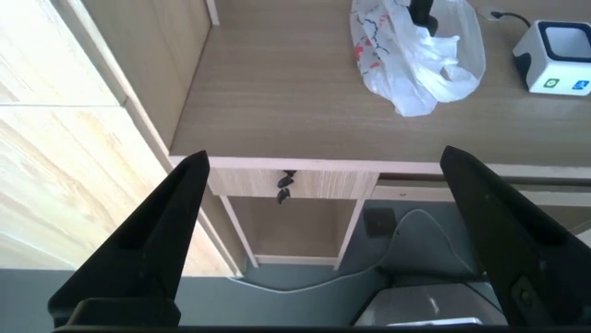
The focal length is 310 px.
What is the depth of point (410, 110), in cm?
46.0
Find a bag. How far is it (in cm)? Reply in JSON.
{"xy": [421, 69], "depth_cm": 40.3}
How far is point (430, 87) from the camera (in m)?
0.418
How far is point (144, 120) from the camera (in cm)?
37.4
